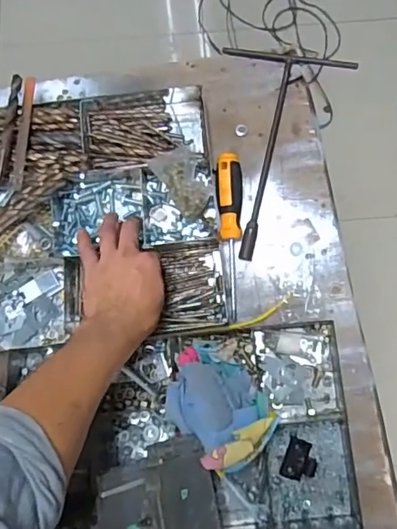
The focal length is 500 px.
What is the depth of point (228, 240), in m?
0.588
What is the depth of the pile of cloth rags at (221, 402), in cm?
52.0
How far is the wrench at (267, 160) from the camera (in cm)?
63.8
